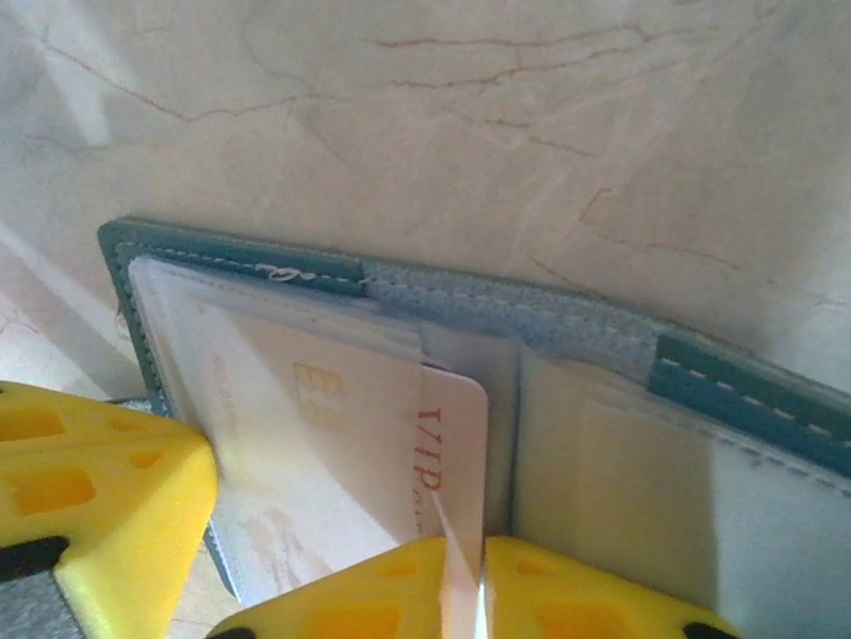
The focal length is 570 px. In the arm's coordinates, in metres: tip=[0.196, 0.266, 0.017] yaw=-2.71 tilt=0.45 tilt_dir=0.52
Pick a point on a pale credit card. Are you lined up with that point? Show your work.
Pale credit card: pixel (453, 437)
Going straight down, the gripper lands at: (467, 565)
Offset right in the image ≈ -0.001 m
Offset up in the image ≈ 0.026 m
Image right, in the arm's axes = (cos(yaw), sin(yaw)) = (cos(-2.71), sin(-2.71)) = (-0.908, -0.418)
Image up, in the arm's axes = (-sin(yaw), cos(yaw)) = (0.418, -0.908)
Move = offset right · image right + offset up · image up = -0.001 · (-0.908, -0.418) + 0.026 · (0.418, -0.908) = (0.012, -0.023) m
New position = tip + move = (0.196, 0.266) + (0.012, -0.023) = (0.208, 0.243) m
Distance to move = √(0.012² + (-0.023)²) = 0.026 m
Lined up (within 0.02 m)? 0.026 ≥ 0.02, so no
